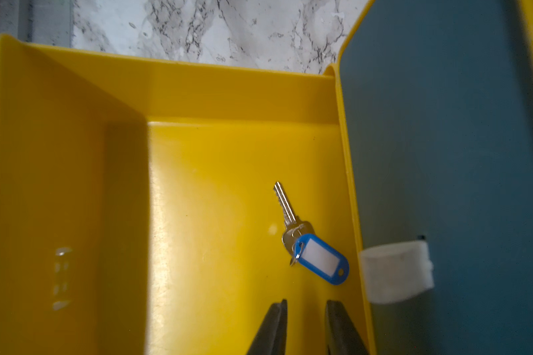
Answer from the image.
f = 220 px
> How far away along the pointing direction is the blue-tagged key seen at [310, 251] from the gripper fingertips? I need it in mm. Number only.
67
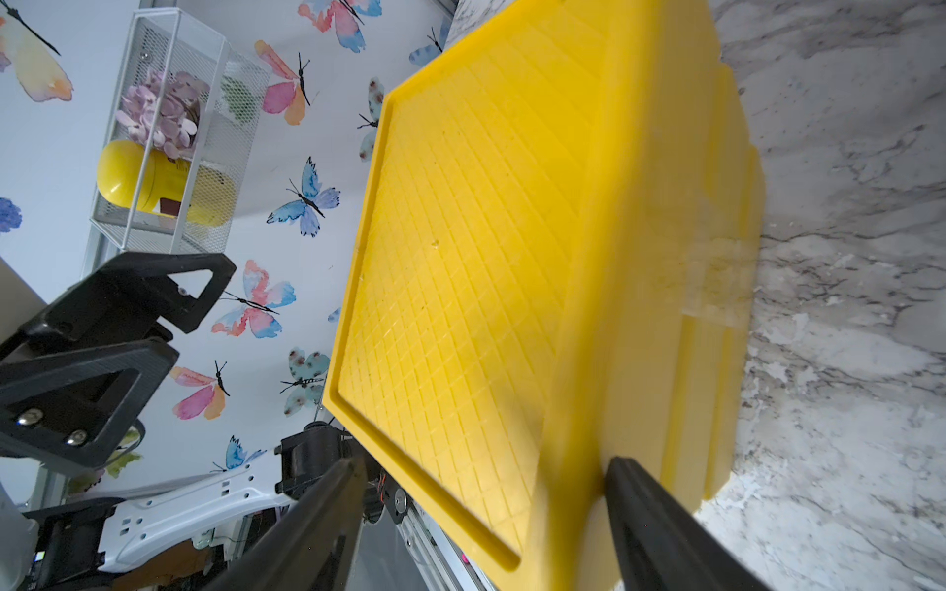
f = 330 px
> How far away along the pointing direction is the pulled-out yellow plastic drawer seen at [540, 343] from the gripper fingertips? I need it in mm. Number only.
29
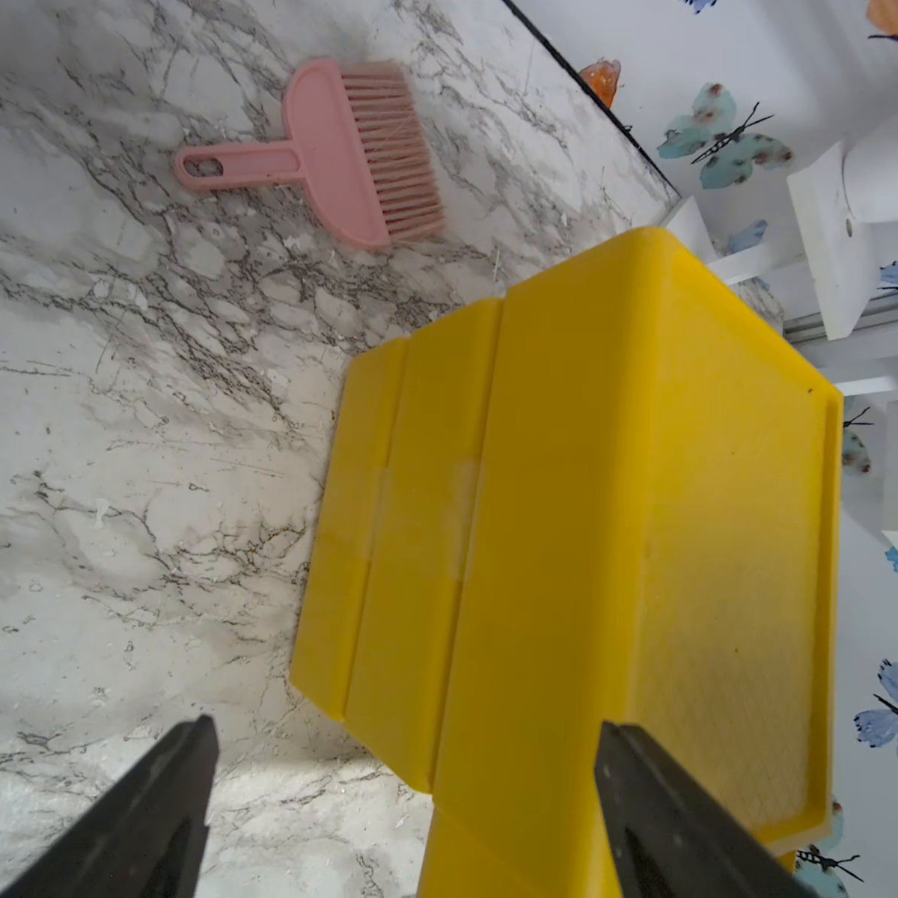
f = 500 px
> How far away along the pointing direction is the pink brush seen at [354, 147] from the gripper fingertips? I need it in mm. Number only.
343
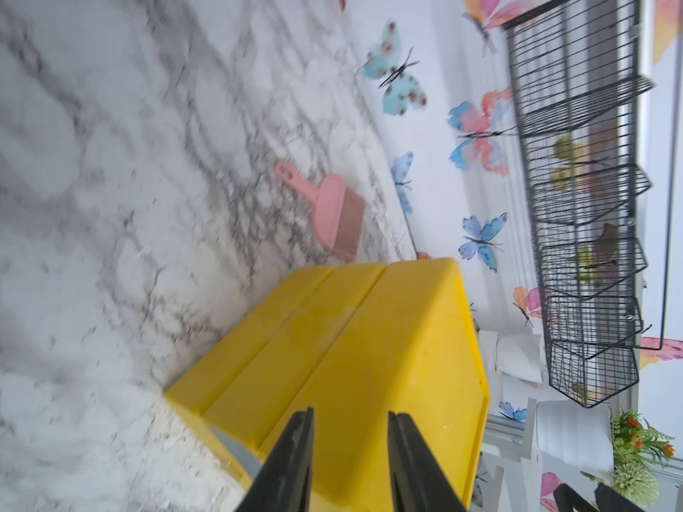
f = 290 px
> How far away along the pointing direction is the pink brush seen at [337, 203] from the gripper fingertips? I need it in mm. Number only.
394
